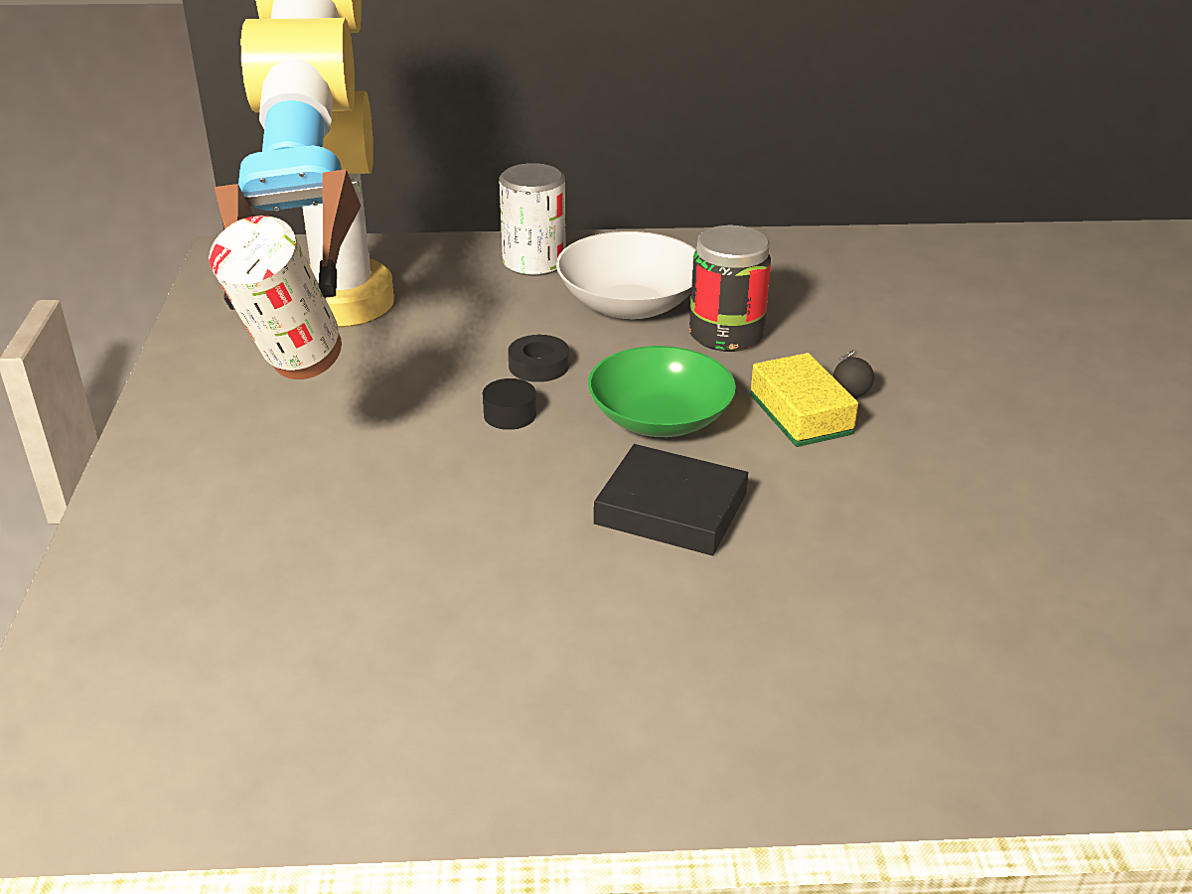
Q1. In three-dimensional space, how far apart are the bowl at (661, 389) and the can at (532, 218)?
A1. 0.29 m

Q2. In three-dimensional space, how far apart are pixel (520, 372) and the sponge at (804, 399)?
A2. 0.29 m

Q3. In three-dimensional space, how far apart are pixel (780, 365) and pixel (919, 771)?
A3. 0.47 m

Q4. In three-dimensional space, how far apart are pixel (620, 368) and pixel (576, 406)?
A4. 0.06 m

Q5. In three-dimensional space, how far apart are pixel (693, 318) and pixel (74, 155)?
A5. 3.32 m

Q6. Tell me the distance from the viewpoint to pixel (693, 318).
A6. 1.30 m

